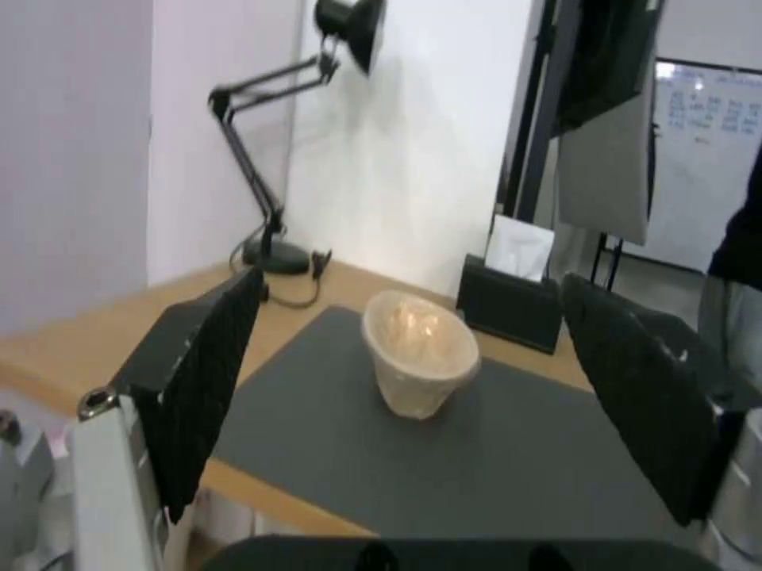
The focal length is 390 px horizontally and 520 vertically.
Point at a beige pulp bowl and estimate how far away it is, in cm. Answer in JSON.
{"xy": [425, 350], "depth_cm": 55.5}
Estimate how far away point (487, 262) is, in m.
0.81
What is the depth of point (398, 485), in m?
0.38
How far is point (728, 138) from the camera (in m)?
2.19
